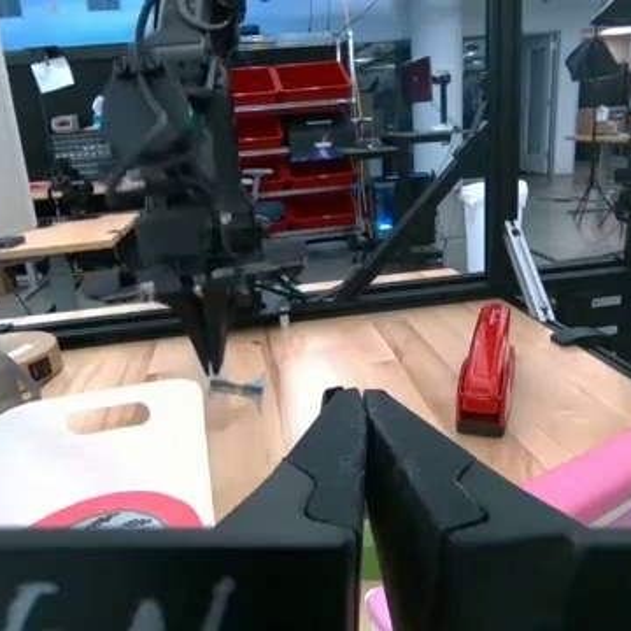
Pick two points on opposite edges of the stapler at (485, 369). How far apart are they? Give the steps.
Actual size ≈ 4.4 cm
Endpoints: (462, 367), (512, 372)
Size in the image = √((512 - 462)² + (372 - 367)²) = 50 px
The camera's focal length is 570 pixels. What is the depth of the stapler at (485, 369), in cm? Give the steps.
Distance from the camera = focal length × actual size / size in the image = 570 × 4.4 / 50 = 50.2 cm
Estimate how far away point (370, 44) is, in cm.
405.8
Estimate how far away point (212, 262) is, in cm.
44.9
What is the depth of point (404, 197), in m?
3.688
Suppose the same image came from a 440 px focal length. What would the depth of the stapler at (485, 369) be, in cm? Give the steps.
Distance from the camera = focal length × actual size / size in the image = 440 × 4.4 / 50 = 38.7 cm
